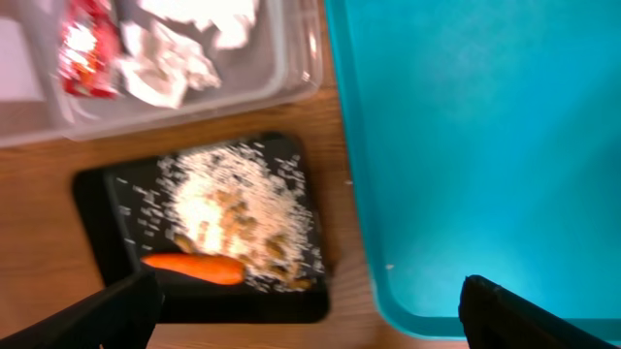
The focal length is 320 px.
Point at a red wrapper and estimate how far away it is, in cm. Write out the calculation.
Position in the image: (89, 53)
Edge pixels: (60, 48), (119, 48)
Size in pixels = 119 - 60 = 59 px
Real size ≈ 6.0 cm
Distance = focal length * real size / size in pixels = 320 * 6.0 / 59 = 32.5 cm
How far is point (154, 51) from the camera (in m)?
0.272
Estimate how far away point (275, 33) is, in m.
0.283
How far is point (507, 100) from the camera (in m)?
0.248
